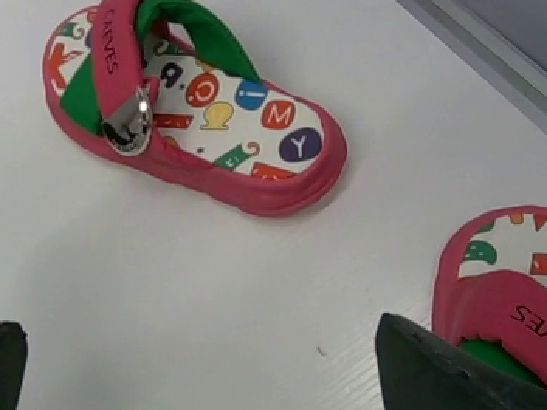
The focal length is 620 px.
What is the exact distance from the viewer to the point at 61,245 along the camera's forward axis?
441mm

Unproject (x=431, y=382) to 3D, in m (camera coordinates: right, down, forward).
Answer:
(0.029, 0.032, 0.112)

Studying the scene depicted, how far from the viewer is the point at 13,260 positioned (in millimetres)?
445

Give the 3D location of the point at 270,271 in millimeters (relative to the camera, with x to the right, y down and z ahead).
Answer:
(-2, 44, 400)

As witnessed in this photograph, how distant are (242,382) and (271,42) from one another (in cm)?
25.4

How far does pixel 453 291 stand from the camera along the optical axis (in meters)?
0.341

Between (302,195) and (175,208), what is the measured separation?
9.7 cm

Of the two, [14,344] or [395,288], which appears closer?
[14,344]

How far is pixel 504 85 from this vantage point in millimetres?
426

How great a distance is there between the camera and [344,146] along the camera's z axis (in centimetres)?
40.8

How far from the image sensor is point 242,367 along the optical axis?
0.378 m

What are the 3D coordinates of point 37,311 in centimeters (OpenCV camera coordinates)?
(-16.9, 7.7, 42.4)

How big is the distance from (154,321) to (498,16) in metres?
0.321

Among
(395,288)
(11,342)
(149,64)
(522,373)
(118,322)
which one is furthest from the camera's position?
(149,64)

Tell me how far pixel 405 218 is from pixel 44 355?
261 mm

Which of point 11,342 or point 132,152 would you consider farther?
point 132,152

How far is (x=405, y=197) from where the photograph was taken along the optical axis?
0.402 metres

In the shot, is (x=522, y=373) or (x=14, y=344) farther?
(x=522, y=373)

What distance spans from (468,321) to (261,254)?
155 mm

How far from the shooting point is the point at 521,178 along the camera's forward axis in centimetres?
39.2

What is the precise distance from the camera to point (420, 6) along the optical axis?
0.469m

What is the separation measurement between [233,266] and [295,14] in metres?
0.204

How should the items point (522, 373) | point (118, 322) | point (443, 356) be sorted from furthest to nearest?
point (118, 322)
point (522, 373)
point (443, 356)
